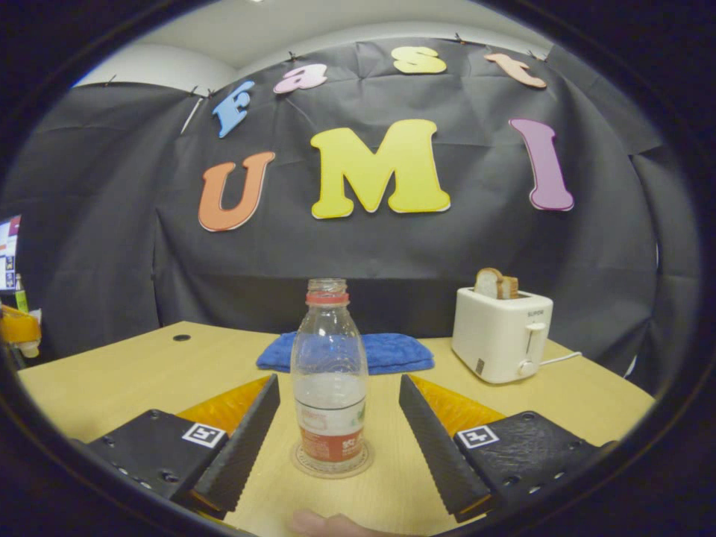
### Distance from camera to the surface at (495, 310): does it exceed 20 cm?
yes

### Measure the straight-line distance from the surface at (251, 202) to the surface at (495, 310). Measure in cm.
Just about 74.5 cm.

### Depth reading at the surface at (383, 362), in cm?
Maybe 42.1 cm.

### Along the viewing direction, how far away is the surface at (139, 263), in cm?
That's 74.9 cm.

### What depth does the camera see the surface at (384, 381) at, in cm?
About 38.2 cm from the camera.

